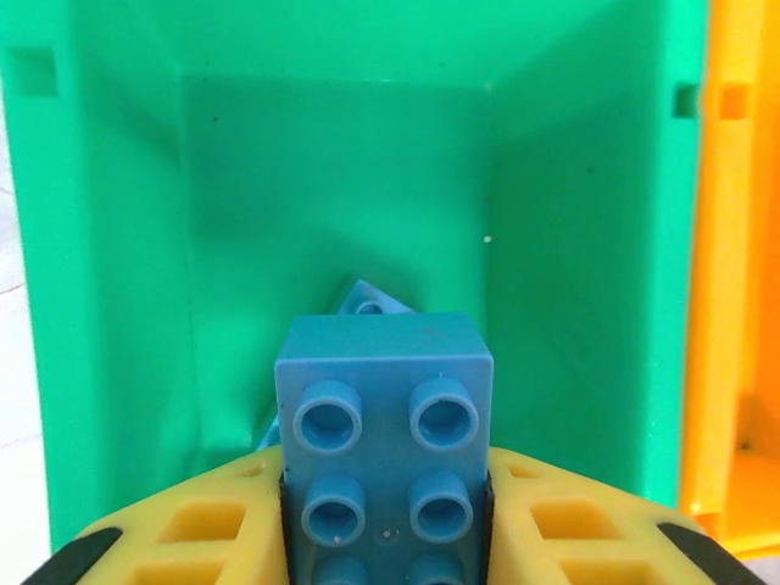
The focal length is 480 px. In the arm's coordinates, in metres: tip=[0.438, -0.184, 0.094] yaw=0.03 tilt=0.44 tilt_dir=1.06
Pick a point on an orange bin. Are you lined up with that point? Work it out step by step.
Orange bin: pixel (746, 228)
Going straight down, the gripper lands at: (387, 475)
Gap right in the picture ≈ 0.074 m
Gap up in the picture ≈ 0.048 m
Picture right, in the arm's axes = (cos(yaw), sin(yaw)) = (cos(0.03), sin(0.03)) = (1.000, 0.030)
Picture up, in the arm's axes = (-sin(yaw), cos(yaw)) = (-0.030, 1.000)
Move = gap right × picture right + gap up × picture up = 0.074 × (1.000, 0.030) + 0.048 × (-0.030, 1.000) = (0.073, 0.050) m
Target = tip + move = (0.438, -0.184) + (0.073, 0.050) = (0.511, -0.134) m
Length of the move = √(0.073² + 0.050²) = 0.088 m
Lined up (within 0.02 m)? 0.088 ≥ 0.02, so no
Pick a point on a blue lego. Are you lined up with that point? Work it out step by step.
Blue lego: pixel (383, 395)
Going straight down, the gripper lands at: (387, 475)
Gap right in the picture ≈ -0.005 m
Gap up in the picture ≈ 0.023 m
Picture right, in the arm's axes = (cos(yaw), sin(yaw)) = (cos(0.03), sin(0.03)) = (1.000, 0.030)
Picture up, in the arm's axes = (-sin(yaw), cos(yaw)) = (-0.030, 1.000)
Move = gap right × picture right + gap up × picture up = -0.005 × (1.000, 0.030) + 0.023 × (-0.030, 1.000) = (-0.006, 0.023) m
Target = tip + move = (0.438, -0.184) + (-0.006, 0.023) = (0.432, -0.161) m
Length of the move = √((-0.006)² + 0.023²) = 0.024 m
Lined up (within 0.02 m)? 0.024 ≥ 0.02, so no
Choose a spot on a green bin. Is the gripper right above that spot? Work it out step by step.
Green bin: pixel (226, 159)
Going straight down, the gripper lands at: (387, 475)
Gap right in the picture ≈ -0.033 m
Gap up in the picture ≈ 0.073 m
Picture right, in the arm's axes = (cos(yaw), sin(yaw)) = (cos(0.03), sin(0.03)) = (1.000, 0.030)
Picture up, in the arm's axes = (-sin(yaw), cos(yaw)) = (-0.030, 1.000)
Move = gap right × picture right + gap up × picture up = -0.033 × (1.000, 0.030) + 0.073 × (-0.030, 1.000) = (-0.035, 0.072) m
Target = tip + move = (0.438, -0.184) + (-0.035, 0.072) = (0.403, -0.112) m
Length of the move = √((-0.035)² + 0.072²) = 0.080 m
Lined up (within 0.02 m)? 0.080 ≥ 0.02, so no
